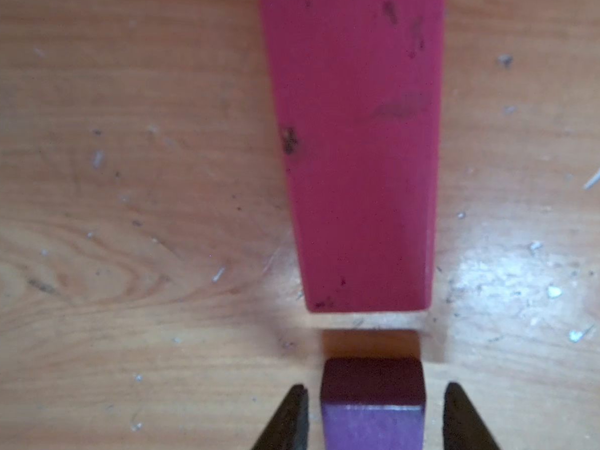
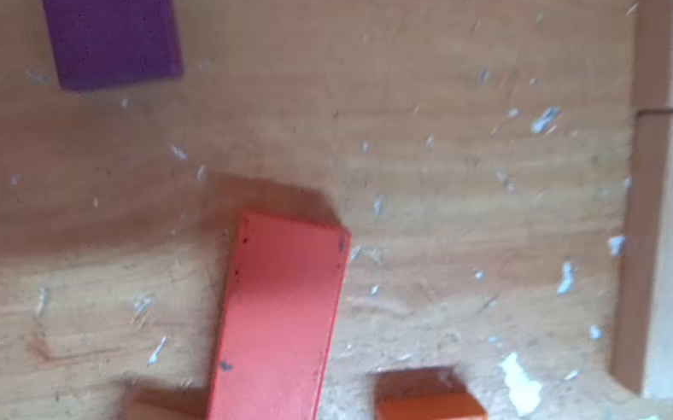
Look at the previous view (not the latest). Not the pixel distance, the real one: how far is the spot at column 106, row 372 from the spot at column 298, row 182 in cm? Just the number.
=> 10
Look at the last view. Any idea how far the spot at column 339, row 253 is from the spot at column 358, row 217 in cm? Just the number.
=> 2
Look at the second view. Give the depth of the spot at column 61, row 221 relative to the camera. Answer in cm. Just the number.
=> 15
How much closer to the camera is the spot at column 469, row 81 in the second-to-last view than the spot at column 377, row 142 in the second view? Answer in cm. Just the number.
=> 10
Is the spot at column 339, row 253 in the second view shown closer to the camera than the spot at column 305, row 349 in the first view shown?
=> No
